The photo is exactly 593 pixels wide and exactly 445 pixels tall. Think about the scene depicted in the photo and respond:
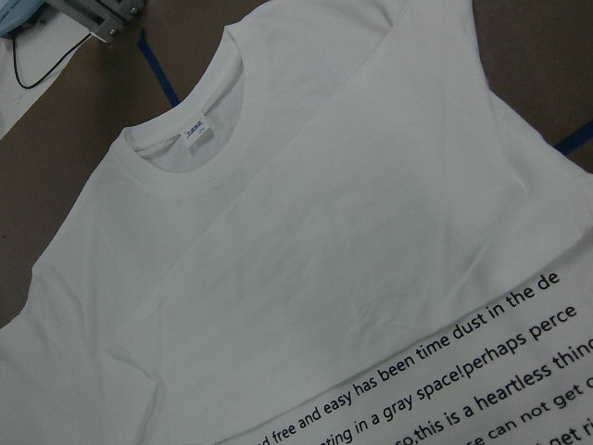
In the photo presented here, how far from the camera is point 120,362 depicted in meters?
0.42

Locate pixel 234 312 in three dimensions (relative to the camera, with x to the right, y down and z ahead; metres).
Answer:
(-0.055, 0.080, 0.373)

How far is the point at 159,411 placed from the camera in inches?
15.31

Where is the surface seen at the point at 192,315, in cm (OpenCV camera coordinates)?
(-9.6, 8.6, 39.1)

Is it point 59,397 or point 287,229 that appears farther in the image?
point 59,397

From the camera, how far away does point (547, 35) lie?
0.30 meters

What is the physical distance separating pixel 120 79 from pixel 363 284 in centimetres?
34.6

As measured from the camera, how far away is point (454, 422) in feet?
0.95

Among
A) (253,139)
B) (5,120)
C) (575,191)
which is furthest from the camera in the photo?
(5,120)

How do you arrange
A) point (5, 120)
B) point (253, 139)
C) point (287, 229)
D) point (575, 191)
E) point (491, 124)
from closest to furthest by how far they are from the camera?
point (575, 191) → point (491, 124) → point (287, 229) → point (253, 139) → point (5, 120)

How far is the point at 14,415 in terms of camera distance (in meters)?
0.47

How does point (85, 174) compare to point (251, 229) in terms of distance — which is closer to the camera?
point (251, 229)

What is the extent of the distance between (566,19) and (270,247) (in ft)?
0.91

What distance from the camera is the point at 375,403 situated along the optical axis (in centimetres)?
31.5

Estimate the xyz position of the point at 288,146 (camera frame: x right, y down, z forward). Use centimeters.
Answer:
(-0.8, -6.6, 37.4)

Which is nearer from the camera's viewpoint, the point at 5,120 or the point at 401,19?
the point at 401,19

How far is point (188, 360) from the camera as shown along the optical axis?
38.5cm

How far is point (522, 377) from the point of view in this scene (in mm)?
279

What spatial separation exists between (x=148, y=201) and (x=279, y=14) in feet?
0.72

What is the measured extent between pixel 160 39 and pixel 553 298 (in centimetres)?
43.0

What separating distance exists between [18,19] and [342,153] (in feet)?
2.10

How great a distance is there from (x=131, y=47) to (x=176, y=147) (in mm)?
138

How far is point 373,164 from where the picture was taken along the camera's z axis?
1.111 ft
